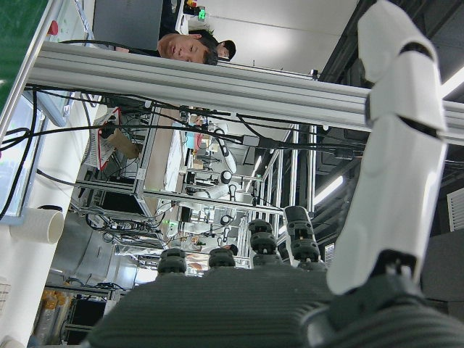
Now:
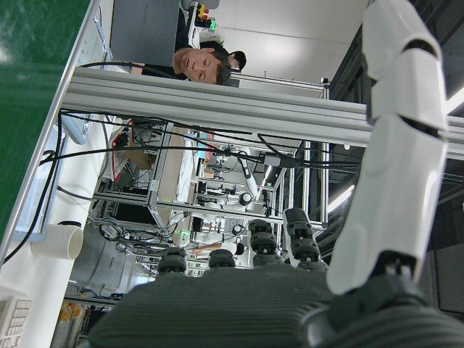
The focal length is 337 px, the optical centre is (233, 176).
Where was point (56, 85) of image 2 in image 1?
[22, 57]
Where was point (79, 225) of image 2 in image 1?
[60, 209]
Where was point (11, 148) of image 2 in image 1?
out of view
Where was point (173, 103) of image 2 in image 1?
[150, 81]
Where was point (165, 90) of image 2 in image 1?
[142, 68]
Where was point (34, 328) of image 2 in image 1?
[14, 313]
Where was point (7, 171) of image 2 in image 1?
out of view
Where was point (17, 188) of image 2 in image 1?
out of view
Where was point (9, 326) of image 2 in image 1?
out of view
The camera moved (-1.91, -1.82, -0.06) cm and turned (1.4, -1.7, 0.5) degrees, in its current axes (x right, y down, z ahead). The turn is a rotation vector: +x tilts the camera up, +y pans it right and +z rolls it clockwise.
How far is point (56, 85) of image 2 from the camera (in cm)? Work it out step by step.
Match in image 1: (22, 57)
Lens distortion: small
Corrected for the turn = (22, 57) rotated by (-1.4, 1.7, -0.5) degrees = (36, 70)
Shift in x = 36 - 56 = -20 px
Pixels from centre = 36 - 233 = -197 px
Depth = (focal length × move right - pixels from centre × move ahead) / shift = (337 × (-1.91) - (-197) × (-0.06)) / (-20) = (-643.67 - 11.82) / (-20) = -655.49 / (-20) = 32.8 cm
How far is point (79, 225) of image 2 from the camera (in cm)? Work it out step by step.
Match in image 1: (60, 209)
Lens distortion: small
Corrected for the turn = (60, 209) rotated by (-1.4, 1.7, -0.5) degrees = (72, 218)
Shift in x = 72 - 79 = -7 px, too small to triangulate
Depth ≈ 90.6 cm
